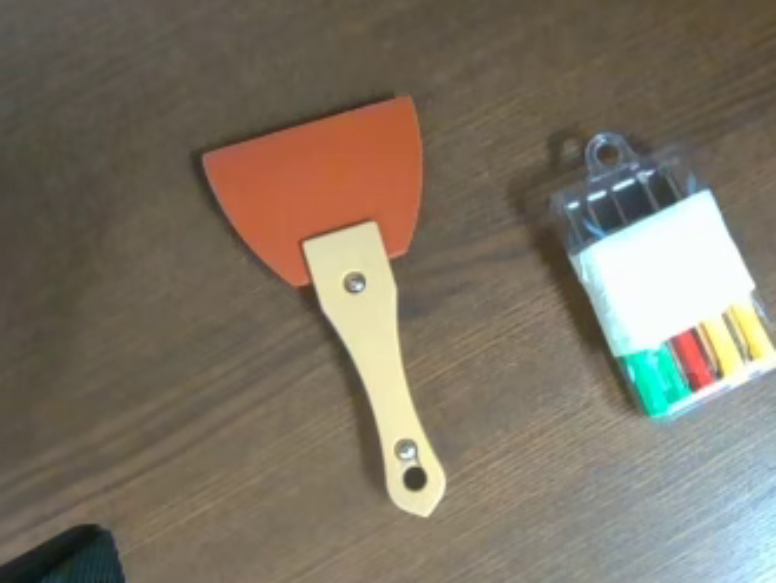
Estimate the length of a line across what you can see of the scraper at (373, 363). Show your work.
Real size ≈ 18.0 cm
Edge pixels: (305, 126), (416, 514)
Size in the image = √((416 − 305)² + (514 − 126)²) = 404 px
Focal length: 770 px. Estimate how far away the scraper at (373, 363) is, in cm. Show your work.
Depth = focal length × real size ÷ size in the image = 770 × 18.0 ÷ 404 = 34.3 cm
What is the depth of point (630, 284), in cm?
33.2
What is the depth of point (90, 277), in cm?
34.8
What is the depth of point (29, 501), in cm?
33.0
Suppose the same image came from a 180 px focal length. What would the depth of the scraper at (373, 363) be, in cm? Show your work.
Depth = focal length × real size ÷ size in the image = 180 × 18.0 ÷ 404 = 8.0 cm
